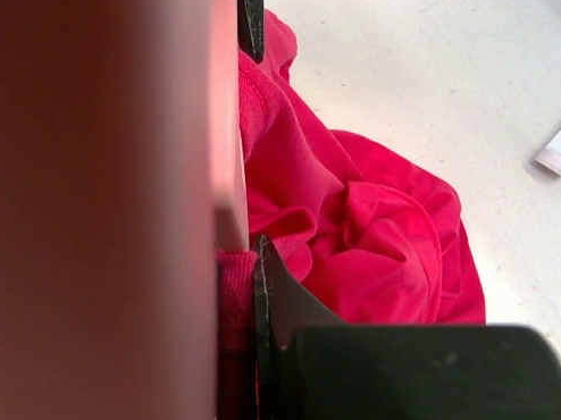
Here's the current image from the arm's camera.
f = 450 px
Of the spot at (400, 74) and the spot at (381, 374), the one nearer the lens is the spot at (381, 374).
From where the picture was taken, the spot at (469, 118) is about 18.6 inches away.
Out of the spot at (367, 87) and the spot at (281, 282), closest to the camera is the spot at (281, 282).
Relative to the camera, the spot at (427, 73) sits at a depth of 19.5 inches.
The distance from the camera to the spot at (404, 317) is 12.0 inches.
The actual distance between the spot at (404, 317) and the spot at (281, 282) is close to 8.9 inches.
